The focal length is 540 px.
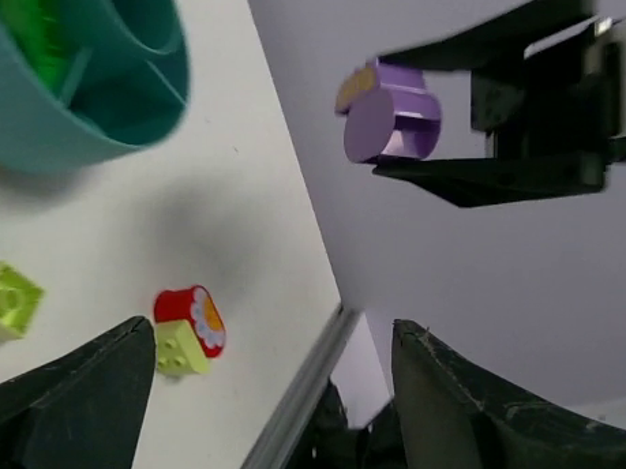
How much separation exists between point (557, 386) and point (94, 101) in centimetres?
74.8

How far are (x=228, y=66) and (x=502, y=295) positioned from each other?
1.598ft

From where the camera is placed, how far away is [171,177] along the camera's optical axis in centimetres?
46.6

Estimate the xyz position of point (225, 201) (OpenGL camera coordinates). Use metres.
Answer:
(-0.089, 0.033, -0.544)

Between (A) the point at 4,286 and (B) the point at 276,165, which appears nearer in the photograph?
(A) the point at 4,286

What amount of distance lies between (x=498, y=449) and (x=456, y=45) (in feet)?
0.962

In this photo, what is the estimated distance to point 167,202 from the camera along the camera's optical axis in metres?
0.454

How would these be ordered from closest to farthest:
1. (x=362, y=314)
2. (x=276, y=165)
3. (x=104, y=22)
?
(x=104, y=22)
(x=276, y=165)
(x=362, y=314)

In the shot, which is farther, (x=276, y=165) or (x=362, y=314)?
(x=362, y=314)

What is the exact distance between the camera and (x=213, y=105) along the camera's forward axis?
55.5 cm

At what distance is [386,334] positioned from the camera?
0.852m

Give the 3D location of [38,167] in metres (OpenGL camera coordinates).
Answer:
(-0.151, 0.037, -0.290)

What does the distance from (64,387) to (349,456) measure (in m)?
0.533

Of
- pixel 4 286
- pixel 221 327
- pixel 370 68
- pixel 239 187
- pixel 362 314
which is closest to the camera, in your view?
pixel 4 286

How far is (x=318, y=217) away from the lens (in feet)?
2.659

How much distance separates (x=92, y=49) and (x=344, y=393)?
1.871 feet

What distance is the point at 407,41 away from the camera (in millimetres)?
695

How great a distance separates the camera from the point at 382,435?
54.7 cm

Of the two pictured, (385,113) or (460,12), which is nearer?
(385,113)

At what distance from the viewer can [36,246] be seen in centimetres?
32.5

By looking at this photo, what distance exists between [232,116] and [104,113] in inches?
9.88

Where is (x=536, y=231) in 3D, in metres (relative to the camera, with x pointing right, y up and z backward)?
(0.299, 0.004, -0.729)

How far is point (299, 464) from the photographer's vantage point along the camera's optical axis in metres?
0.565
